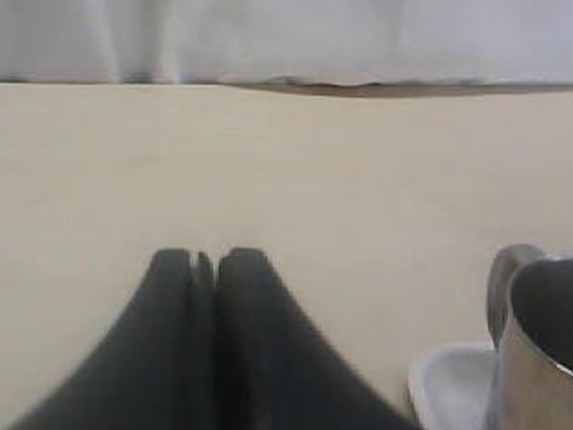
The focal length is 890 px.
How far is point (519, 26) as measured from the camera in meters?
0.692

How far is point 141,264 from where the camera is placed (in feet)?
1.605

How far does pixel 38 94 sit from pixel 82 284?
242 millimetres

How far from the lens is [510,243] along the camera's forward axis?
537mm

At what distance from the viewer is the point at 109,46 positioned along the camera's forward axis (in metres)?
0.664

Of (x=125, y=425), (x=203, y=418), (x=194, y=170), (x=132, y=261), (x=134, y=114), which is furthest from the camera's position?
(x=134, y=114)

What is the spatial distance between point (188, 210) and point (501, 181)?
0.687 feet

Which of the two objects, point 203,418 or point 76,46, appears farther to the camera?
point 76,46

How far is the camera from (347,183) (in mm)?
581

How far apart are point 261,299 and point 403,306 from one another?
1.257 ft

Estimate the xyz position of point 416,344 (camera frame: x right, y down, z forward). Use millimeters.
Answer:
(63, 62, 454)

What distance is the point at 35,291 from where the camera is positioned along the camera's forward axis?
0.462 m

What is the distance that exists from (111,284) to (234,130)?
0.194 meters

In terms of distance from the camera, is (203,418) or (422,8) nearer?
(203,418)

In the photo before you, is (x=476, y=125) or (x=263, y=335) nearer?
(x=263, y=335)

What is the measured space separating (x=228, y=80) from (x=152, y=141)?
110mm

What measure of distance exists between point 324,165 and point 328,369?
0.515 meters

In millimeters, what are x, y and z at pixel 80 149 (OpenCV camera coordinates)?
(-139, -44, 592)

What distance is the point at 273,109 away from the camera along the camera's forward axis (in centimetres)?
66.6

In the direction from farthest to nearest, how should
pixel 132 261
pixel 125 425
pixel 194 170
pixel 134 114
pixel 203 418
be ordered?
pixel 134 114, pixel 194 170, pixel 132 261, pixel 203 418, pixel 125 425

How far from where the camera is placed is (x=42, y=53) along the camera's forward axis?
0.663m

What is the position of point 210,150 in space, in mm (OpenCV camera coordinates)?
(-52, -44, 605)

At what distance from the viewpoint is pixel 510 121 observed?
0.676 metres
